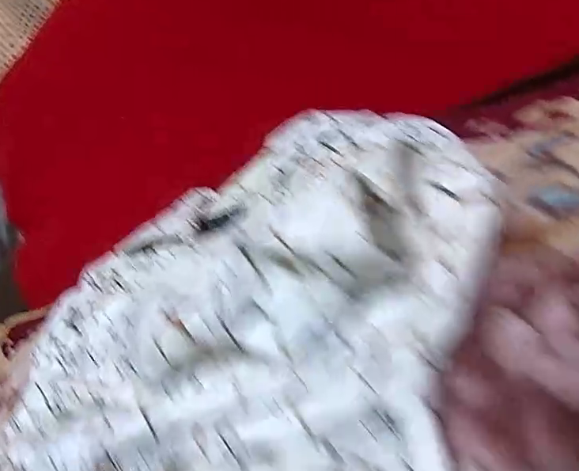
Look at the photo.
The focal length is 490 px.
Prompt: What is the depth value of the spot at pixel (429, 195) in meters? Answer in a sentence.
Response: The range from the camera to the spot at pixel (429, 195) is 0.250 m.

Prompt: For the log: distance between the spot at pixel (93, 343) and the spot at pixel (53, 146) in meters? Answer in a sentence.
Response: Going straight from the spot at pixel (93, 343) to the spot at pixel (53, 146) covers 0.565 m.

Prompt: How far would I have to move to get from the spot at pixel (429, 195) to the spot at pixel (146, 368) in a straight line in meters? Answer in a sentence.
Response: The 3D distance between the spot at pixel (429, 195) and the spot at pixel (146, 368) comes to 0.194 m.

